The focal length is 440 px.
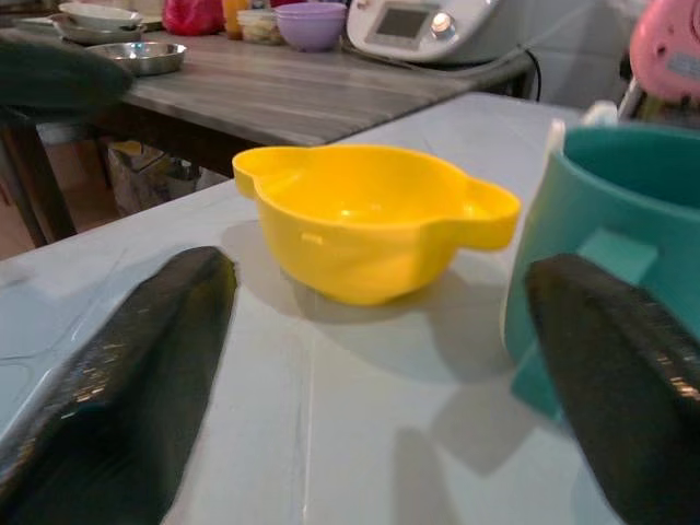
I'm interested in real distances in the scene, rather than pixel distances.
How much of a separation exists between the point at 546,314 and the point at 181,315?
71 millimetres

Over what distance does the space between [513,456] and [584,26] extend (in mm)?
956

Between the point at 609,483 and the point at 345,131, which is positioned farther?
the point at 345,131

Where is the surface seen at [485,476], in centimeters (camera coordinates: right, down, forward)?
(4.4, 7.2, 14.5)

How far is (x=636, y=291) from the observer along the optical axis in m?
0.074

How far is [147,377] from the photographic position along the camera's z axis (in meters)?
0.061

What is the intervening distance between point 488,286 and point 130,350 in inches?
7.95

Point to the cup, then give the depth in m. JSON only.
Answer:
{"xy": [613, 241], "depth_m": 0.121}

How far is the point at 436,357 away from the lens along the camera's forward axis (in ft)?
0.623

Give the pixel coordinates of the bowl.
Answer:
(373, 218)

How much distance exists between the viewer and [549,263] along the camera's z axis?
94mm

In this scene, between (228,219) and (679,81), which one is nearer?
(228,219)

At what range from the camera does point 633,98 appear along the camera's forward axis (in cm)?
54.3

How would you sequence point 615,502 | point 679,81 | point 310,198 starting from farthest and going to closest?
1. point 679,81
2. point 310,198
3. point 615,502

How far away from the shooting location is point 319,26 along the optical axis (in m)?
0.859

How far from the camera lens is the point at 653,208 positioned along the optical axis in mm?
114

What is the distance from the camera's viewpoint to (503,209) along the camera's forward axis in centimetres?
19.9

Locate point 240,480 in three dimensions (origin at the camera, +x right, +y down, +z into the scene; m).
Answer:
(-0.035, 0.070, 0.139)

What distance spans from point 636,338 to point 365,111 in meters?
0.501
